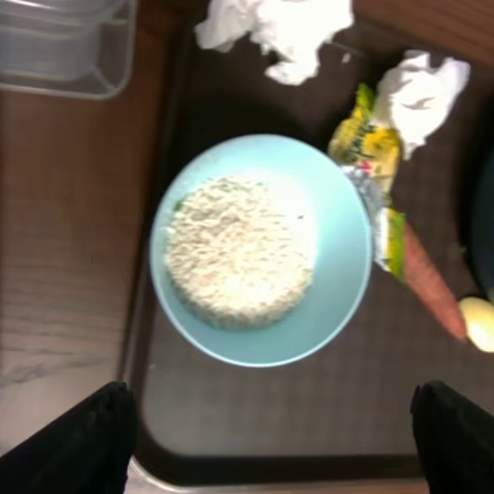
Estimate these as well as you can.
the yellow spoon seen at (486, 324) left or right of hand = right
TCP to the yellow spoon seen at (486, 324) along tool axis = 19.8 centimeters
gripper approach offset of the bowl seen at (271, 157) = 16.9 centimeters
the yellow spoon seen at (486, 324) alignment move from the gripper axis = right: 15.8 centimeters, down: 12.2 centimeters
